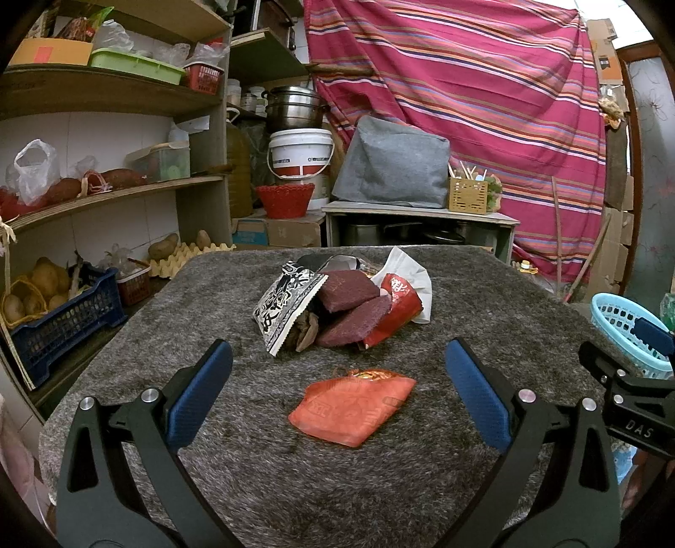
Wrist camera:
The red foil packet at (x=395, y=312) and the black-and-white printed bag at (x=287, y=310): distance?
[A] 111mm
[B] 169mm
[A] 111mm
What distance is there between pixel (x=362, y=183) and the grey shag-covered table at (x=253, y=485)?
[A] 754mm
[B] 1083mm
[B] 1083mm
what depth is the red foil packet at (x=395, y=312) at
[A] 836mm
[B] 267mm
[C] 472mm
[B] 267mm
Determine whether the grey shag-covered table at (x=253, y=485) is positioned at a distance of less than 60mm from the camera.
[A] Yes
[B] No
[B] No
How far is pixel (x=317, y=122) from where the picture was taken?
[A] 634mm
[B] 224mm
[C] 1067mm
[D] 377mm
[C] 1067mm
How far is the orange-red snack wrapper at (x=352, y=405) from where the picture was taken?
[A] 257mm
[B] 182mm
[B] 182mm
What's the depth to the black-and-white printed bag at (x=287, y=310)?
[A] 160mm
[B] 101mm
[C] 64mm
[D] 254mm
[D] 254mm
